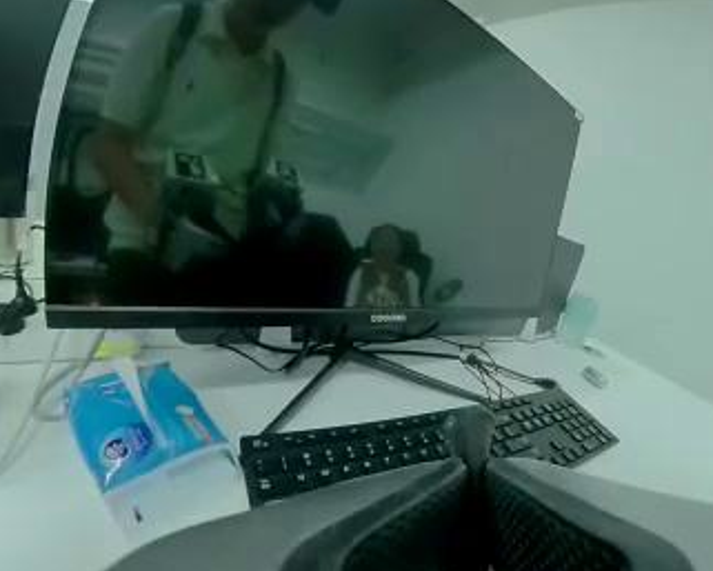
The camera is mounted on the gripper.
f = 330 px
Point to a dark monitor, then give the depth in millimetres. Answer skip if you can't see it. (x=305, y=127), 275 mm
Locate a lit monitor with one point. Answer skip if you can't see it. skip
